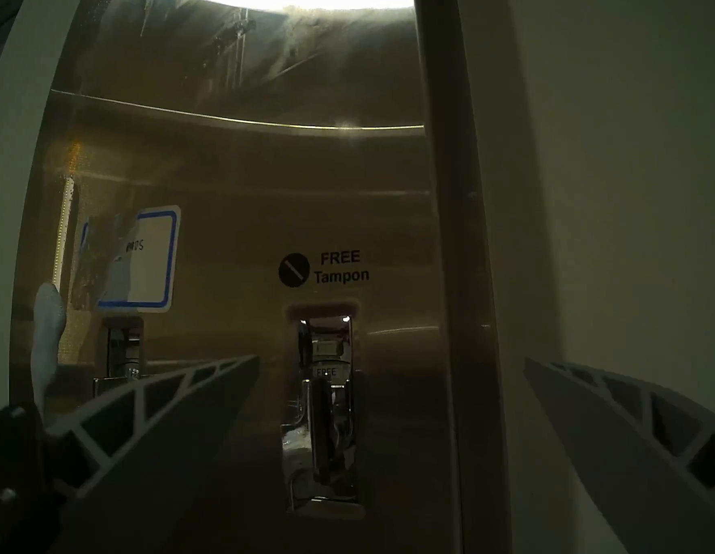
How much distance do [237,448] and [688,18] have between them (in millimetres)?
362

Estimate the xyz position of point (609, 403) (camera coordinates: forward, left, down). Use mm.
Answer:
(71, -49, 25)

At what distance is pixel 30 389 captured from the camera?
0.791 feet

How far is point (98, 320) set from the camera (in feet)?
0.742

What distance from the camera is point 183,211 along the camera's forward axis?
216mm

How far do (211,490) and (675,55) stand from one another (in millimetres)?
354

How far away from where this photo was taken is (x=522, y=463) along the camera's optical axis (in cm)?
18.3

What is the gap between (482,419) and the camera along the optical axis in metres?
0.186

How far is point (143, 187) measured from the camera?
0.751 feet

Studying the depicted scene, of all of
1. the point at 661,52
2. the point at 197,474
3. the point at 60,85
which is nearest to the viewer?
the point at 197,474

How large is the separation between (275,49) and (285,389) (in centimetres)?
18.4

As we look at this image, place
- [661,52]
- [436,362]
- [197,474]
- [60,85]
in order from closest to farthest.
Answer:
[197,474] < [436,362] < [661,52] < [60,85]

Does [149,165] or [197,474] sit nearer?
[197,474]

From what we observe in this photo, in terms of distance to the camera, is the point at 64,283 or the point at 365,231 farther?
the point at 64,283

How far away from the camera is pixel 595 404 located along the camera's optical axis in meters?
0.076

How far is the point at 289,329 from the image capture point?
0.185m

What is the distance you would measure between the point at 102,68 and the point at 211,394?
0.296 meters

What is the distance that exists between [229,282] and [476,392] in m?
0.134

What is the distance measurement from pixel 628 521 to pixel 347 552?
0.134 metres

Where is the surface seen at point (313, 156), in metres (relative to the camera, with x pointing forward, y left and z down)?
(0.194, 0.023, -0.060)

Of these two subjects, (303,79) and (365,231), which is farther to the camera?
(303,79)

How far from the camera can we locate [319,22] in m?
0.206

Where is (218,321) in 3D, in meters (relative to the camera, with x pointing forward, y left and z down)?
(0.199, 0.070, 0.022)
